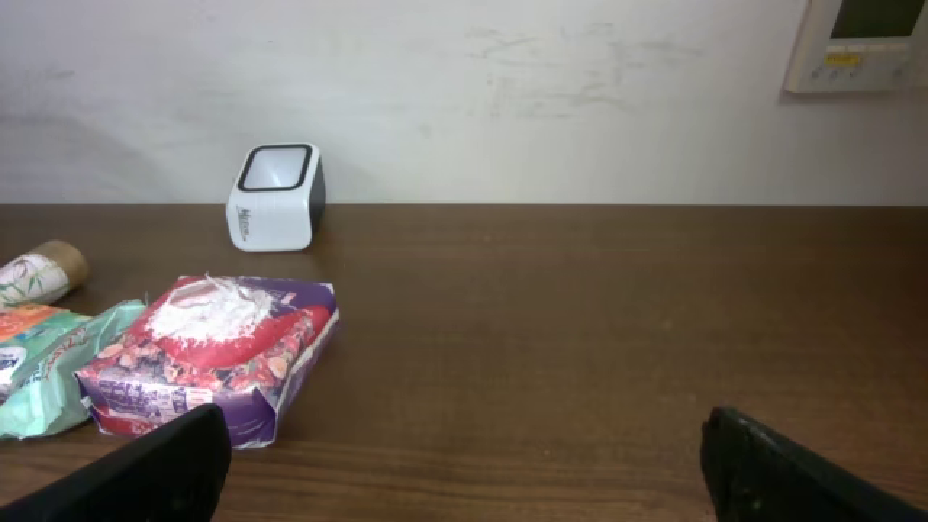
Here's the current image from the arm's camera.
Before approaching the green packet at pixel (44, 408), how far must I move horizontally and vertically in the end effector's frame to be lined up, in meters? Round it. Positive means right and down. (-0.25, 0.13)
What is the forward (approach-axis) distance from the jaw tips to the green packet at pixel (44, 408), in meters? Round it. 0.14
